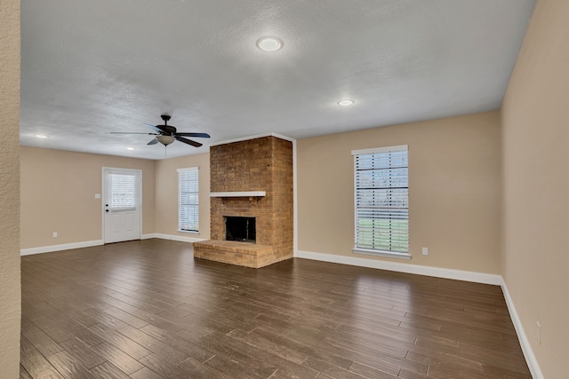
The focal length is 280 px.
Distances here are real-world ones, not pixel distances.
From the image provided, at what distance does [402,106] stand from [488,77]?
1.02 m

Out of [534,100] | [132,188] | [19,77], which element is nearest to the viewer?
[19,77]

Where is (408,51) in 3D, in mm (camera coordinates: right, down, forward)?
(1045, -1168, 2383)

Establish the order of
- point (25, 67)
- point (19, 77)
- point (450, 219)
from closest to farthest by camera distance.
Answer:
point (19, 77) < point (25, 67) < point (450, 219)

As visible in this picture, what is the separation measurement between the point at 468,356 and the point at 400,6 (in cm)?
269

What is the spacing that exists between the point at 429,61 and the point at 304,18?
134 cm

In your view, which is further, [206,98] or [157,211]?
[157,211]

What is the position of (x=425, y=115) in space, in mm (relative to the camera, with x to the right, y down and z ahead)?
(2115, -1108, 4246)

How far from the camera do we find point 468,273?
4.18 metres

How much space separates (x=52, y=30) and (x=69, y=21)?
0.70ft

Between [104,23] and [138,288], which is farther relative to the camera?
[138,288]

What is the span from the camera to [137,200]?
8.45 meters

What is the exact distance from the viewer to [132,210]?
8.33 metres

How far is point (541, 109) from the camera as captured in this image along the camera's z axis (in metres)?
1.81

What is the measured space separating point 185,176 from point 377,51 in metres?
6.89

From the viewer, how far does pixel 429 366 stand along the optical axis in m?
2.16

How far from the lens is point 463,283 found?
13.3 feet

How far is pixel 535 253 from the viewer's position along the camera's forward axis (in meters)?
1.98

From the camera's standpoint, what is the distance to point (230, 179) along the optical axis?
6.03 metres

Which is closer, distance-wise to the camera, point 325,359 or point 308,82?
point 325,359

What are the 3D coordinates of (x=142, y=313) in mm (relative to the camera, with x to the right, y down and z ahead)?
(-1567, 1375, 3125)

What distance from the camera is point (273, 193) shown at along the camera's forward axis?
5.48 meters

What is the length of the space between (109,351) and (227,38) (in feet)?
8.98
